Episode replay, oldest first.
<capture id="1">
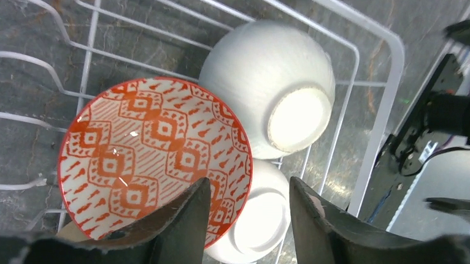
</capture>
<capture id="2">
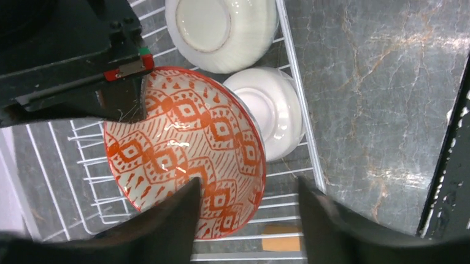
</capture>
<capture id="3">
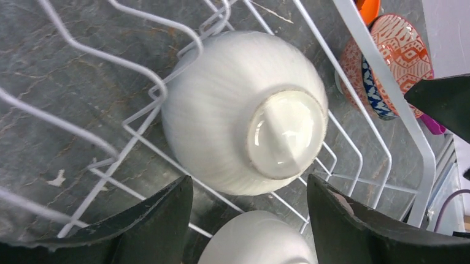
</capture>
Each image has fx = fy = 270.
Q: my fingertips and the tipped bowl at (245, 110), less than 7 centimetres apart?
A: Yes.
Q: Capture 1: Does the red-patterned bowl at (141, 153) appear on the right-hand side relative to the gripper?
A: No.
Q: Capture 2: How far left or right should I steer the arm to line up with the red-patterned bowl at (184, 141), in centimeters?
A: Left: 4.5 centimetres.
